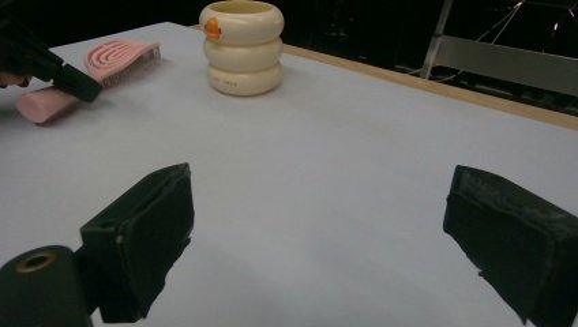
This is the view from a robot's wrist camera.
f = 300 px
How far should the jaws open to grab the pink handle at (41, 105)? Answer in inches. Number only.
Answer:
1.1
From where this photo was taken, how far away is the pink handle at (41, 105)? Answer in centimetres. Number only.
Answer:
30.0
